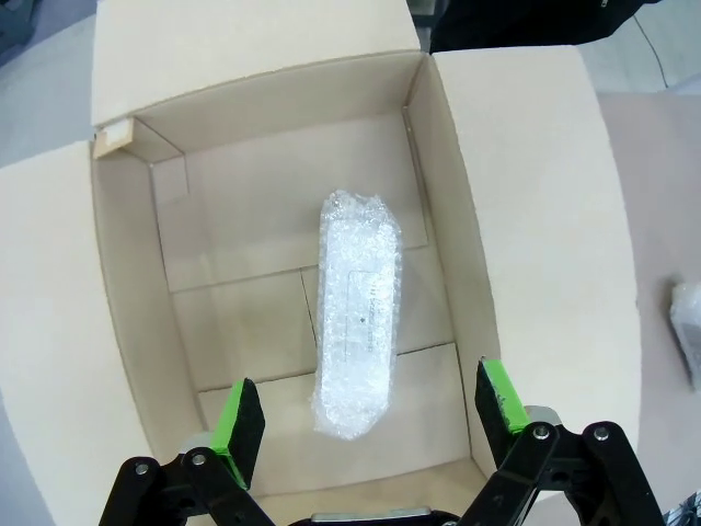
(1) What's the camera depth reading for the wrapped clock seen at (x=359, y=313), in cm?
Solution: Roughly 26.6 cm
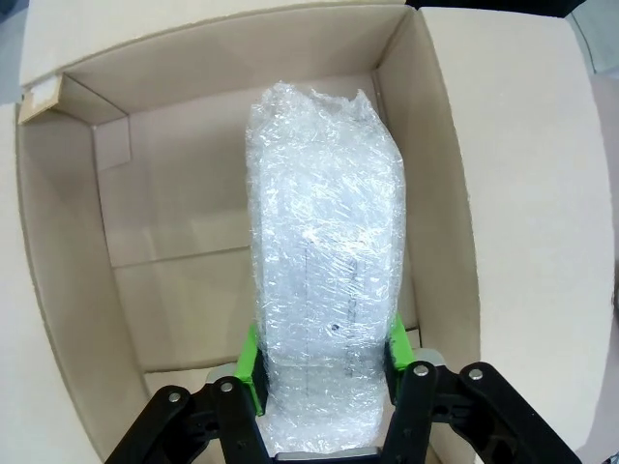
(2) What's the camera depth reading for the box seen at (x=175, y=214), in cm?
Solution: Roughly 26.4 cm
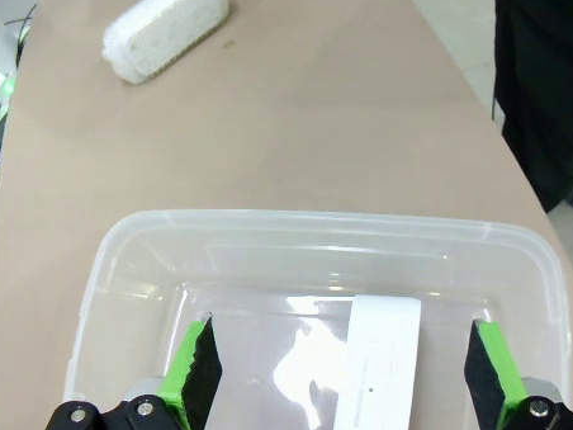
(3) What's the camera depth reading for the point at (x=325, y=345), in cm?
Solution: Roughly 37.0 cm
